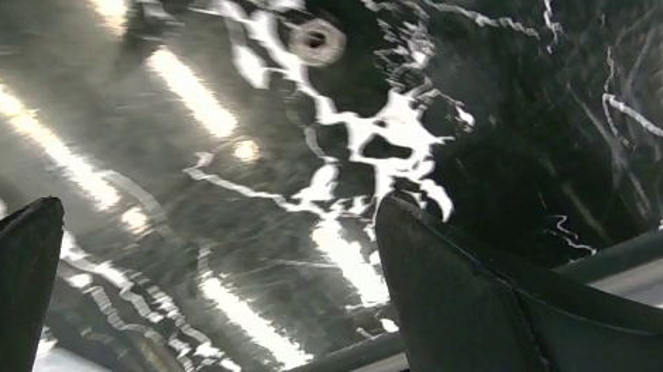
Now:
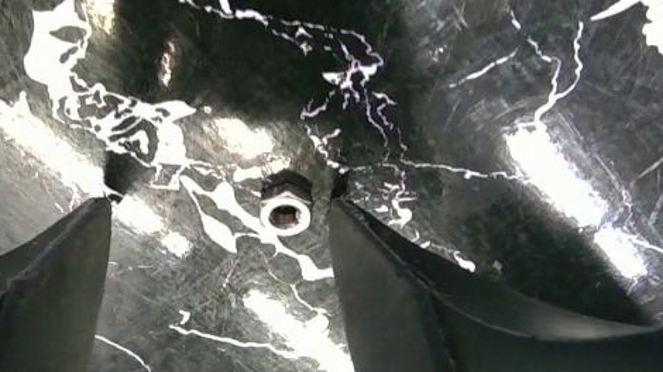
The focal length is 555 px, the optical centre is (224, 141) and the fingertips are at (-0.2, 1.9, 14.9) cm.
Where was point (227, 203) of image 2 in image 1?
[260, 32]
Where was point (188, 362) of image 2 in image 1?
[197, 212]
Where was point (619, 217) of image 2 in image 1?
[603, 75]
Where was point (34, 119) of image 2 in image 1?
out of view
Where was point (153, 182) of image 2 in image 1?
[193, 5]
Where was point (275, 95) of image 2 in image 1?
out of view
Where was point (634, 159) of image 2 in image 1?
[621, 15]
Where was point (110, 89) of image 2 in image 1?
out of view
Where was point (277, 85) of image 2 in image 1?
out of view
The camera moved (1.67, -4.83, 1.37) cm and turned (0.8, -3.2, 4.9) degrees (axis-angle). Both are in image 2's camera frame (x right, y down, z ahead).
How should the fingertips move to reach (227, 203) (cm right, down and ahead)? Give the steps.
Same point in image 1: (260, 32)
Lens distortion: small
Without the rotation = (260, 32) rotated by (-0.8, 3.2, -4.9) degrees = (282, 36)
Parallax in y = 36 - 203 = -167 px
Pixels from centre = 36 - 141 = -105 px
Depth = (focal length * move down - pixels from centre * move ahead) / parallax = (555 * (-4.83) - (-105) * 1.37) / (-167) = (-2680.65 - (-143.85)) / (-167) = -2536.8 / (-167) = 15.2 cm
Right of the camera = (x - centre x) * depth / focal length = (227 - 224) * 15.2 / 555 = 0.1 cm
Down from the camera = (y - centre y) * depth / focal length = (203 - 141) * 15.2 / 555 = 1.7 cm
From the fingertips = (right, down, depth) - fingertips = (0.1, 1.7, 15.2) - (-0.2, 1.9, 14.9) = (0.3, -0.2, 0.3) cm
Would the fingertips close on that exact spot? yes
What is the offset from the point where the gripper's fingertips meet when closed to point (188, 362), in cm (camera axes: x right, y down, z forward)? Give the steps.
Same point in image 1: (197, 212)
Lens distortion: small
Without the rotation = (197, 212) rotated by (-0.8, 3.2, -4.9) degrees = (234, 221)
Parallax in y = 221 - 362 = -141 px
Pixels from centre = 221 - 141 = 80 px
Depth = (focal length * move down - pixels from centre * move ahead) / parallax = (555 * (-4.83) - 80 * 1.37) / (-141) = (-2680.65 - 109.6) / (-141) = -2790.25 / (-141) = 19.8 cm
Right of the camera = (x - centre x) * depth / focal length = (188 - 224) * 19.8 / 555 = -1.3 cm
Down from the camera = (y - centre y) * depth / focal length = (362 - 141) * 19.8 / 555 = 7.9 cm
From the fingertips = (right, down, depth) - fingertips = (-1.3, 7.9, 19.8) - (-0.2, 1.9, 14.9) = (-1.1, 6.0, 4.9) cm
Would the fingertips close on that exact spot? no
